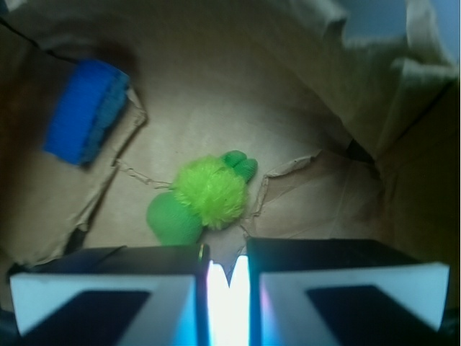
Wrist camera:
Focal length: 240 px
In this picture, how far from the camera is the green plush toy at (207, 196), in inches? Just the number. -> 5.4
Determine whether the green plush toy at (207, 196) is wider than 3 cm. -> Yes.
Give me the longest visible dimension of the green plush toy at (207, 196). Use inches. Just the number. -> 3.1
